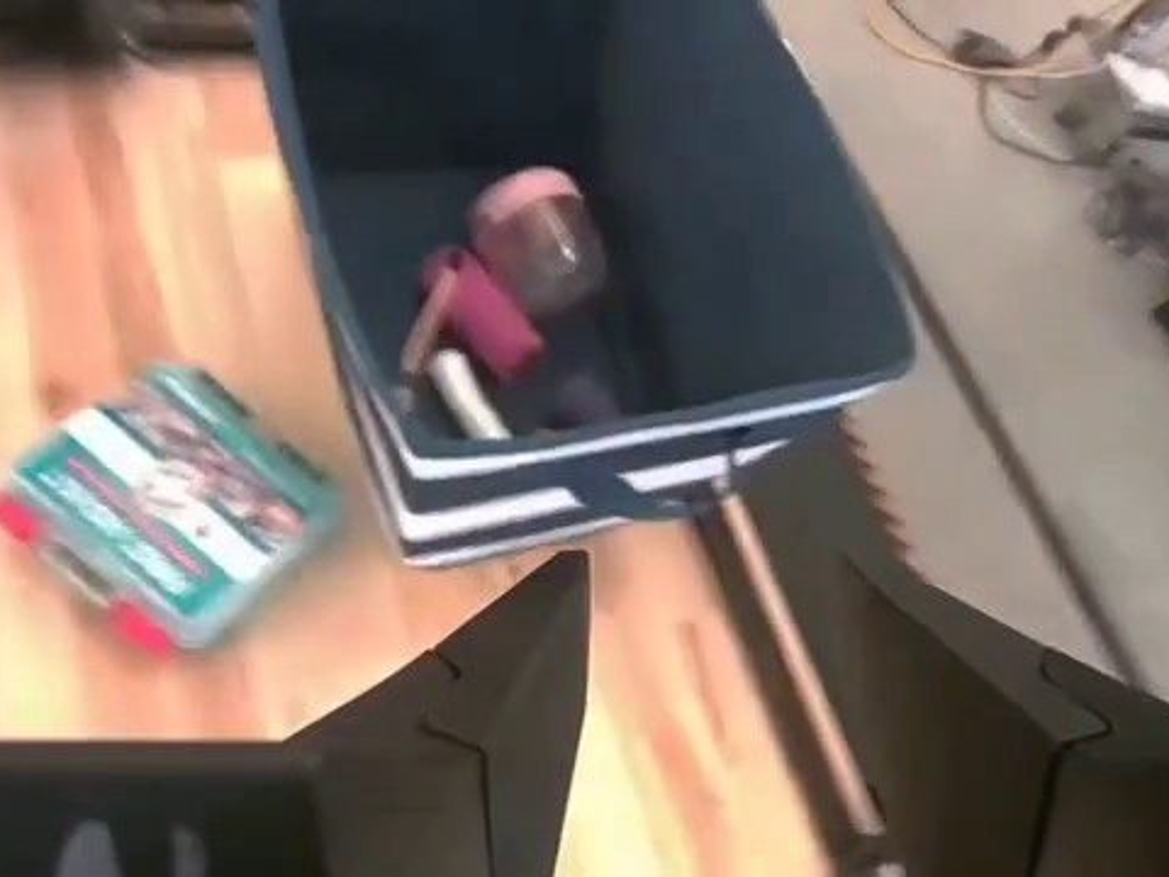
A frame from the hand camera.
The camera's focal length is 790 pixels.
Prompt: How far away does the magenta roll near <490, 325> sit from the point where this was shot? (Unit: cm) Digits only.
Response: 57.7

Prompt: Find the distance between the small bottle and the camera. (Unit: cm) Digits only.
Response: 58.3

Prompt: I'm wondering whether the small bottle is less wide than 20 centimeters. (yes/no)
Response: Yes.

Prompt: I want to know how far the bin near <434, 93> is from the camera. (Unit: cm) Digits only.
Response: 59.1

